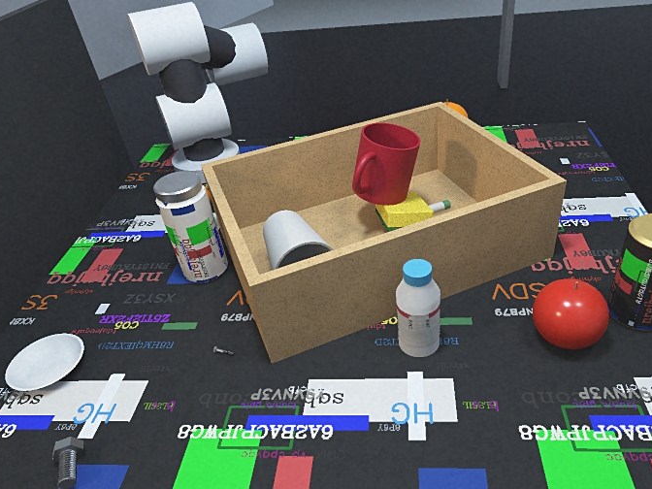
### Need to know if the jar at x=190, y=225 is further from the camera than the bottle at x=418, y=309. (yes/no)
yes

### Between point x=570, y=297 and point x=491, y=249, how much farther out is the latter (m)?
0.106 m

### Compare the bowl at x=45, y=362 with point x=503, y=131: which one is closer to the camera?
the bowl at x=45, y=362

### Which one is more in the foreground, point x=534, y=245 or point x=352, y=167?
point x=534, y=245

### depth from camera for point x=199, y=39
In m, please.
0.862 m

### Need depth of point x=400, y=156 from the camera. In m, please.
0.690 m

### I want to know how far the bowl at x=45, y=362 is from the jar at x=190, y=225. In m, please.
0.237 m

